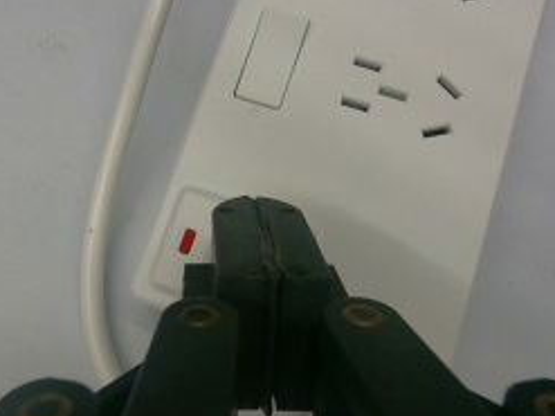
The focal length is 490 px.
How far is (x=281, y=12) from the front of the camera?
0.14 meters

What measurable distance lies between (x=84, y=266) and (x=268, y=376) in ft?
0.26

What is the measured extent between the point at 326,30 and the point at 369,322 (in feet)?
0.32

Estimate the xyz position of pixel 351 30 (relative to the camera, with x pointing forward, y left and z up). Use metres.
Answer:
(0.143, -0.020, 0.051)

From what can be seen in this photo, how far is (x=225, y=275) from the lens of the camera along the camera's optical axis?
0.253ft

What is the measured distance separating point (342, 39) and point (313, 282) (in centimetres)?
8.9

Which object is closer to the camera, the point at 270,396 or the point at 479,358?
the point at 270,396

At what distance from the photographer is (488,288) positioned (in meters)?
0.16

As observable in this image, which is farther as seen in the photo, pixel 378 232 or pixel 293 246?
pixel 378 232

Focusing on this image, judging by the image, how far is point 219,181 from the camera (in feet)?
0.42

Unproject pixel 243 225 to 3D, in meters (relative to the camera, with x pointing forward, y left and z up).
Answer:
(0.091, 0.007, -0.003)

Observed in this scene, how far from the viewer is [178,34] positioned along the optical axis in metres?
0.17

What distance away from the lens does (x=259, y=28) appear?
139 mm

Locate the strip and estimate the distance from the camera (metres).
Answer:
(376, 84), 0.140 metres

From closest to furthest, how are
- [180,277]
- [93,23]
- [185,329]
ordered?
[185,329] → [180,277] → [93,23]

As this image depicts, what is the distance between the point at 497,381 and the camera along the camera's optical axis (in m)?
0.15

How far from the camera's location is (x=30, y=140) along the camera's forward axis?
15.3 centimetres

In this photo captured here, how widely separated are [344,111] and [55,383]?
103 mm
